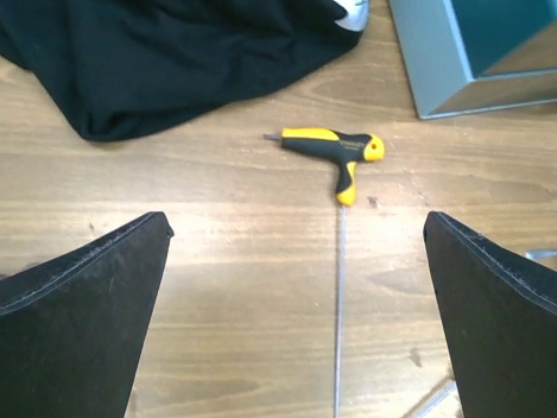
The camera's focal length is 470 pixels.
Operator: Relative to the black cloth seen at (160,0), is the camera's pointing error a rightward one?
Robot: Yes.
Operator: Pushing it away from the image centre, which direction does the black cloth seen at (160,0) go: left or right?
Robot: Left.
